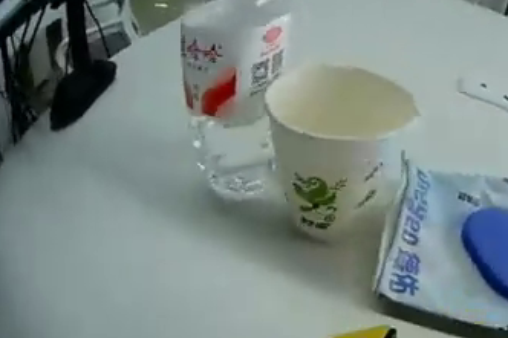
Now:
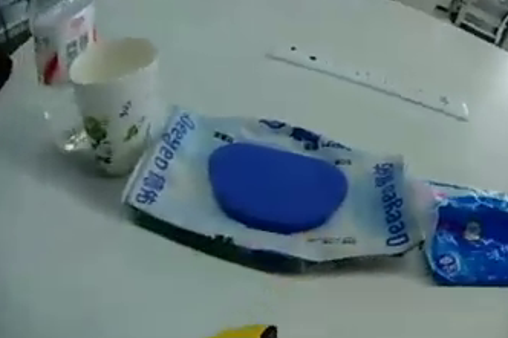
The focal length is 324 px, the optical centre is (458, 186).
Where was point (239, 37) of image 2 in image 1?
[419, 67]
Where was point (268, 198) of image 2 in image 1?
out of view
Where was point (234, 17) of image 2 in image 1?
[401, 42]
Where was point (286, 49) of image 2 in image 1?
[477, 86]
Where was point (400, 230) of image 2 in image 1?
out of view
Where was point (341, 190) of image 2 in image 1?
out of view
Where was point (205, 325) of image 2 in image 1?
out of view
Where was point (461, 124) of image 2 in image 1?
out of view
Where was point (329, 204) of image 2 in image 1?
out of view
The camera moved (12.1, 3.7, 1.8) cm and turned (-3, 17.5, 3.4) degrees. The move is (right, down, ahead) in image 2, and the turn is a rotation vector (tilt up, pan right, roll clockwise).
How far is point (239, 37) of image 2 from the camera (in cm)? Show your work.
In image 1: (419, 67)
Lens distortion: too large to triangulate
Estimated depth ≈ 32.3 cm
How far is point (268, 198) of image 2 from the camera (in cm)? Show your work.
In image 1: out of view, so can't triangulate
Estimated depth ≈ 19.1 cm
